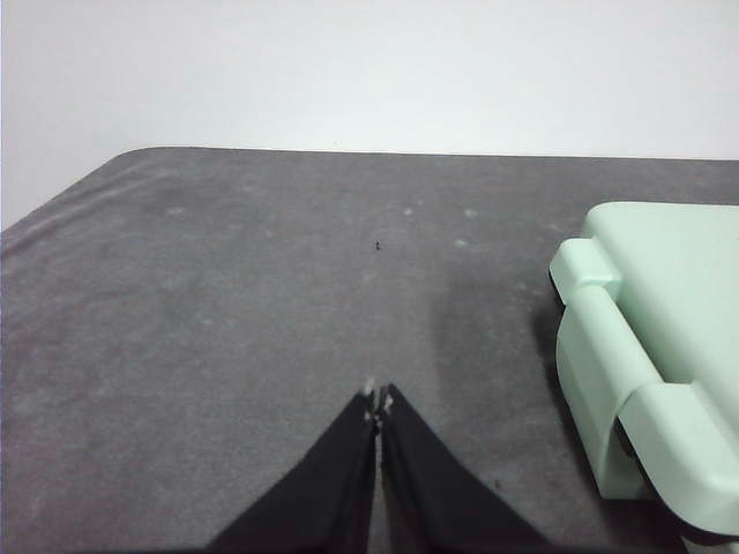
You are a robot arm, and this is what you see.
### I'd like to know the distance between the surface at (49,87) and the surface at (38,110). Give it in cm.
Estimated: 3.7 cm.

### Tell me if the surface at (142,171) is farther away than the surface at (461,233).
Yes

### Say the depth of the surface at (259,322). Give it in cm.
Close to 36.9 cm.

### Measure how far the surface at (461,233) and the surface at (142,171) are from each other. Give it in cm.
Close to 40.1 cm.

### Checking: how far is the surface at (259,322) from the surface at (358,161)? Give it in cm.
That's roughly 36.4 cm.

